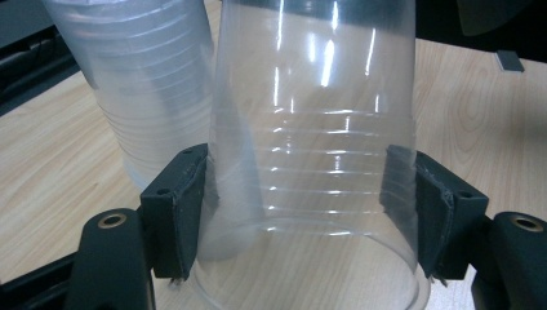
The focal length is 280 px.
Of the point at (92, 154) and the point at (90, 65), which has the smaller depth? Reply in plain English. The point at (92, 154) and the point at (90, 65) differ in depth, and the closer of them is the point at (90, 65).
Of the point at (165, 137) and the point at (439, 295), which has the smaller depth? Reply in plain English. The point at (165, 137) and the point at (439, 295) differ in depth, and the closer of them is the point at (165, 137).
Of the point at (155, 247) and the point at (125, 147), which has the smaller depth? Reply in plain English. The point at (155, 247) and the point at (125, 147) differ in depth, and the closer of them is the point at (155, 247).
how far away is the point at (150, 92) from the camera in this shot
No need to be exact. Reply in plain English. The estimated depth of the point at (150, 92) from the camera is 10 cm.
